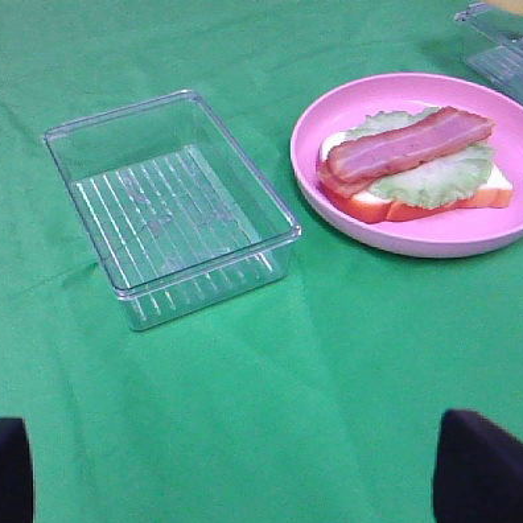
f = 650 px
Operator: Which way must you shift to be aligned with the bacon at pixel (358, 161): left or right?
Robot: right
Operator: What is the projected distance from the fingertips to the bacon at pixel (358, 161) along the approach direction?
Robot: ~0.400 m
